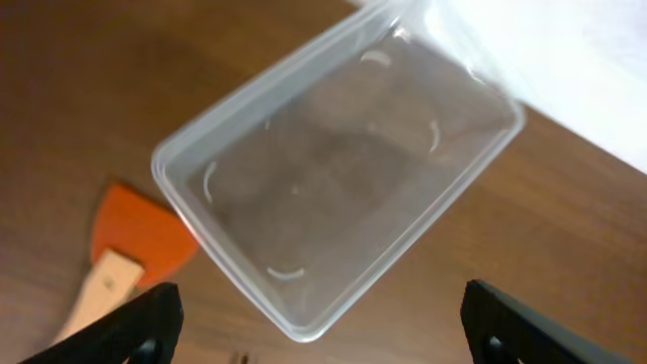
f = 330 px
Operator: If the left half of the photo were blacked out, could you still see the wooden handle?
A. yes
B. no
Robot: B. no
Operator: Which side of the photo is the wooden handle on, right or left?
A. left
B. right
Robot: A. left
